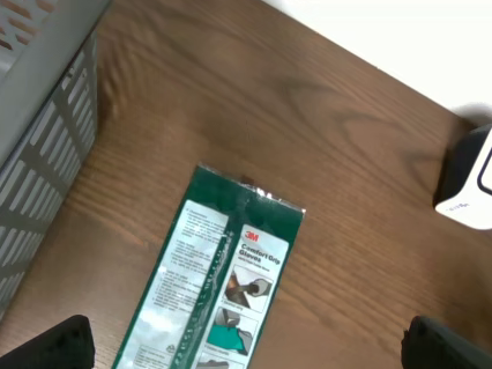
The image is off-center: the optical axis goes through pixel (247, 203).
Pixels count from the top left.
Operator: hey, could you tell me where the green packet is compared to the gripper's fingertips? i'd like x, y, z in cm, with the camera's axes being x right, y down, z forward.
Robot: (-5.4, 10.2, 30.1)
